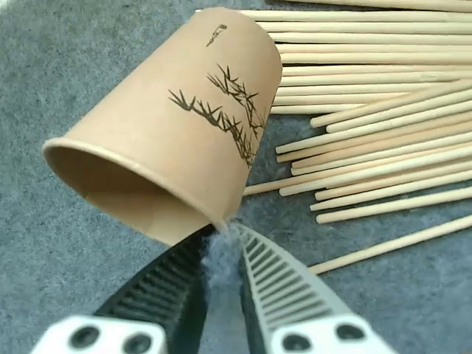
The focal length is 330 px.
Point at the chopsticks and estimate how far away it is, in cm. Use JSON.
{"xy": [369, 133], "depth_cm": 19.1}
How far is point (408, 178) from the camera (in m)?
0.193
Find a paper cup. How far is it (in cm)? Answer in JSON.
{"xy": [170, 119], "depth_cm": 10.6}
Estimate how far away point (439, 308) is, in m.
0.203
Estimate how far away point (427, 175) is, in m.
0.190
